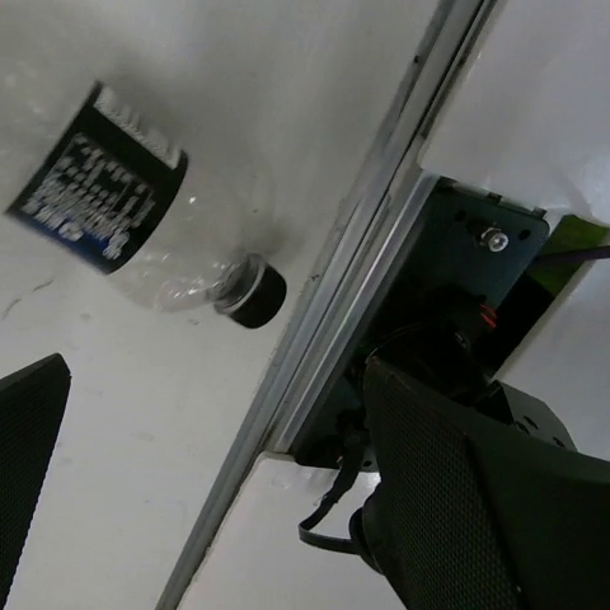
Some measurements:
[request] In the robot's view, is the black label narrower than 0.02 m?
[reply] no
[request] left or right: which way must the black label shift to be centred horizontally in the frame?
[reply] right
